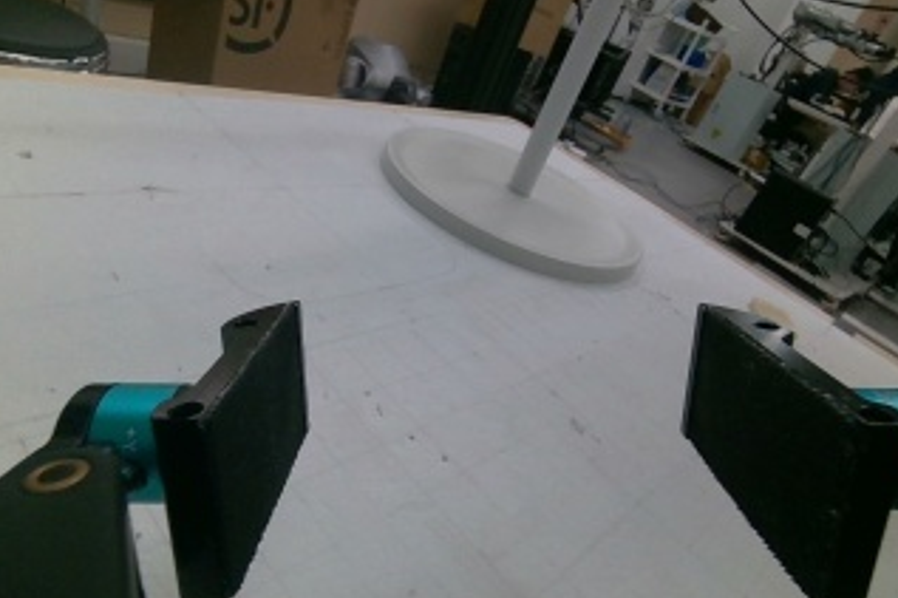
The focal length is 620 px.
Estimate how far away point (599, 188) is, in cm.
60.9
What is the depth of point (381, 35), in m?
3.018
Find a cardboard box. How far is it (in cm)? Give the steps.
Position in the image: (250, 32)
Edge pixels: (155, 20), (347, 40)
Apparent size = √((347 − 155)² + (40 − 20)²) = 193 px
Real size ≈ 55.7 cm
Depth = focal length × real size / apparent size = 620 × 55.7 / 193 = 178.9 cm
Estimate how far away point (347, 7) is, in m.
1.887
